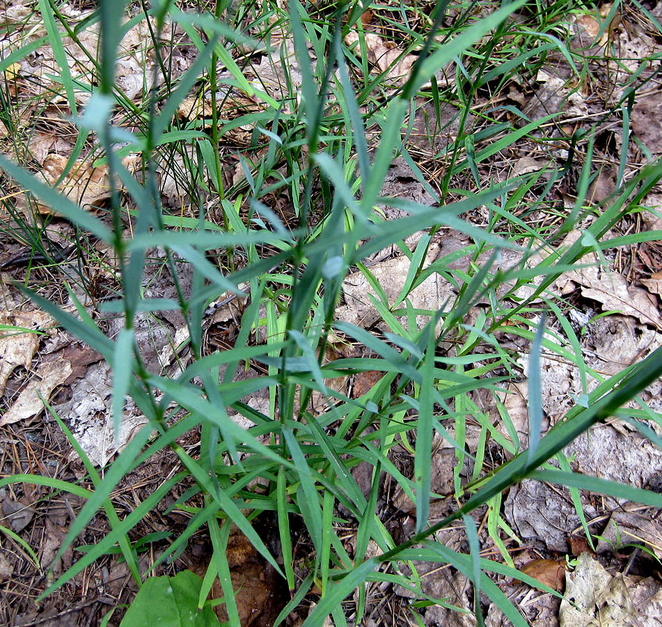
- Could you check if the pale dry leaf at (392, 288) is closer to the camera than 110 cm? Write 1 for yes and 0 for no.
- 1
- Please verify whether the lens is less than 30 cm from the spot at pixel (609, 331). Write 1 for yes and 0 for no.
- 0
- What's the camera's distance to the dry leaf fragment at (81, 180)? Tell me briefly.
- Depth: 52.7 cm.
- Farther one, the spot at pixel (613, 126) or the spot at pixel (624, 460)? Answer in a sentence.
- My answer is the spot at pixel (613, 126).
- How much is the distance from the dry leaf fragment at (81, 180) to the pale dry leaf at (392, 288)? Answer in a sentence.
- The distance is about 26.1 cm.
